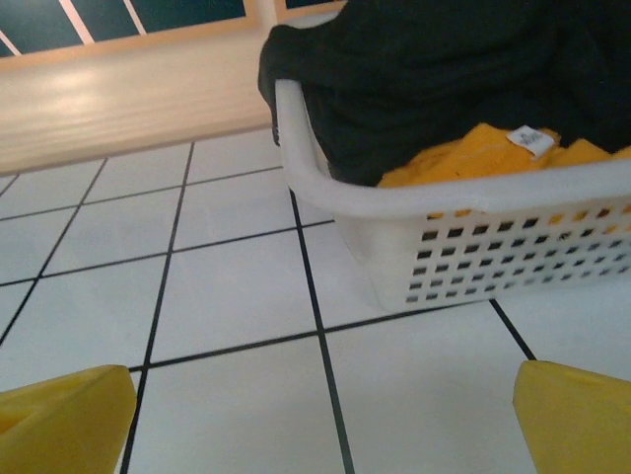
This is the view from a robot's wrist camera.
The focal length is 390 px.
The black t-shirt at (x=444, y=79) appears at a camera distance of 0.19 m.
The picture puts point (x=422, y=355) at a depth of 0.20 m.
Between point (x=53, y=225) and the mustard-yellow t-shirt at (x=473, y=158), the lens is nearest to the mustard-yellow t-shirt at (x=473, y=158).
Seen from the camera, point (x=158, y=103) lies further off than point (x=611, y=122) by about 0.26 m.
